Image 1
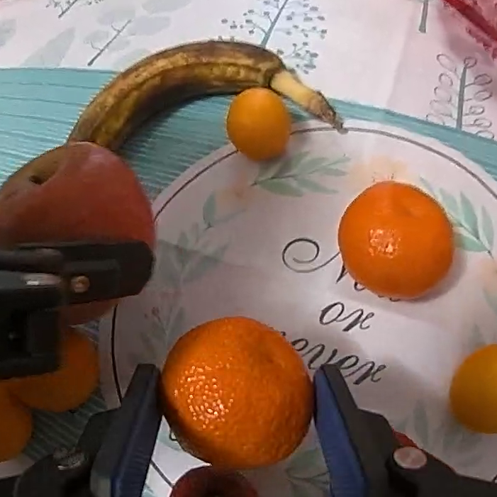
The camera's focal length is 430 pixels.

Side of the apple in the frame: left.
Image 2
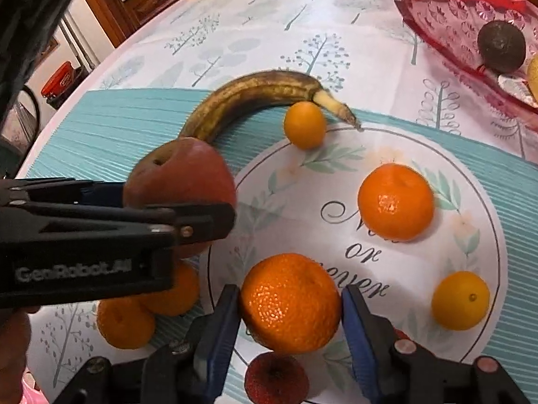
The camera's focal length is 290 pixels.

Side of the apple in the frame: left.
